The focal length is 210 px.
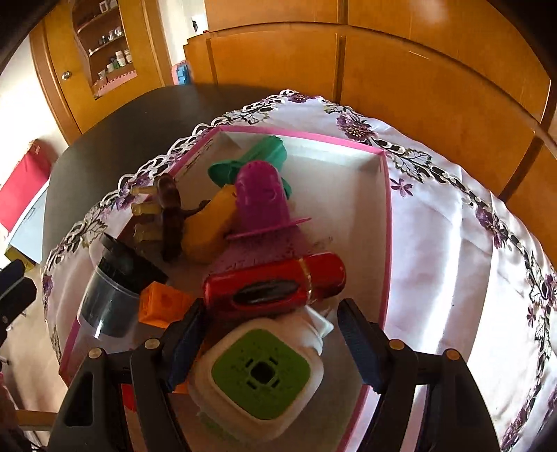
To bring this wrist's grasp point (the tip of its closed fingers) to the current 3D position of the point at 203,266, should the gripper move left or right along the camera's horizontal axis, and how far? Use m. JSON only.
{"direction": "left", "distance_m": 0.051}

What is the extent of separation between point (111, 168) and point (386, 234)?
1.279ft

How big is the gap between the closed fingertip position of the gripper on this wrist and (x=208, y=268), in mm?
54

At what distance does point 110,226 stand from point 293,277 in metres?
0.214

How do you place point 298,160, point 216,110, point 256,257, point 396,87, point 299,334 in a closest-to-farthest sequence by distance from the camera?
1. point 299,334
2. point 256,257
3. point 298,160
4. point 396,87
5. point 216,110

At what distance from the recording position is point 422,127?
26.5 cm

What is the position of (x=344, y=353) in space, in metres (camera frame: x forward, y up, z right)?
(0.114, -0.068, 0.043)

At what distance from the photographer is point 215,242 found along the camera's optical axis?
0.137m

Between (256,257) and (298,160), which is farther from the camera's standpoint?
(298,160)

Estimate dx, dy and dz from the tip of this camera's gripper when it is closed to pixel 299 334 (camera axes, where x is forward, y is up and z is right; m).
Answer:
(-0.036, -0.006, 0.011)

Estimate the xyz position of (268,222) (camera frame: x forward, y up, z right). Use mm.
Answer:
(128, 13, -3)

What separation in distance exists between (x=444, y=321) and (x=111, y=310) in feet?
0.769

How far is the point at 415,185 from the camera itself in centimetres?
19.2

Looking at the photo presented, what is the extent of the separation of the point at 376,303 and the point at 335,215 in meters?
0.083

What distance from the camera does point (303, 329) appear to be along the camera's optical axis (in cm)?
9.6

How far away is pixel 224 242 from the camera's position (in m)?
0.138

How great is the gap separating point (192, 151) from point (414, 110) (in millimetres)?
355

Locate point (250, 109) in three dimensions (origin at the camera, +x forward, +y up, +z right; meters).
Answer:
(0.304, 0.221, -0.038)

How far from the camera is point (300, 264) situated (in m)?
0.103

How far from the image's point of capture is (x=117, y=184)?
0.233 meters

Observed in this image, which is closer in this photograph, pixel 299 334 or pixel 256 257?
pixel 299 334

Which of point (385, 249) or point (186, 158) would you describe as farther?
point (186, 158)

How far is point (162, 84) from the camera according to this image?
1235mm

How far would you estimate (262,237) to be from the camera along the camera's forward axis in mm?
130

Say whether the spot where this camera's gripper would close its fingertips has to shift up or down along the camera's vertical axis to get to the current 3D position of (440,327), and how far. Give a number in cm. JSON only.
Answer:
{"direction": "down", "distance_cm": 2.9}

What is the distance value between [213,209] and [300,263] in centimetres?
7.7

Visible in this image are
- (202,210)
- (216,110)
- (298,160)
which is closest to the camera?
(202,210)
